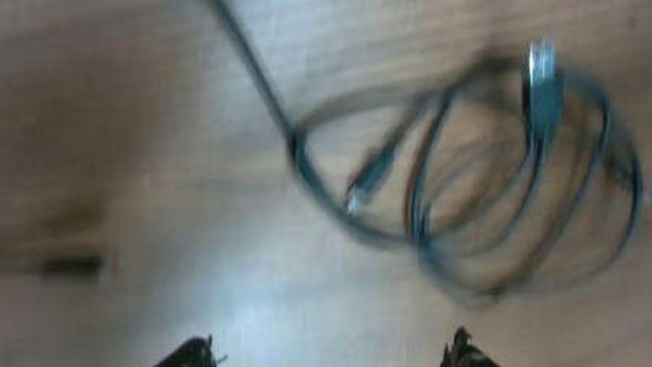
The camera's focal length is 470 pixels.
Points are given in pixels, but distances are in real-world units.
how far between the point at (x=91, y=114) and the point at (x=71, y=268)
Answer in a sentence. They're about 72 mm apart.
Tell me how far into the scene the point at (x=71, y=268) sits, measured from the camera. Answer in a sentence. I'd estimate 214 mm.
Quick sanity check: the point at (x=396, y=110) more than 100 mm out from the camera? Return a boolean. True
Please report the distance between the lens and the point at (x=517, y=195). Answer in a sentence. It's roughly 263 mm from the lens.
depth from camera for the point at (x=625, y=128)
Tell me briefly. Maybe 268 mm.
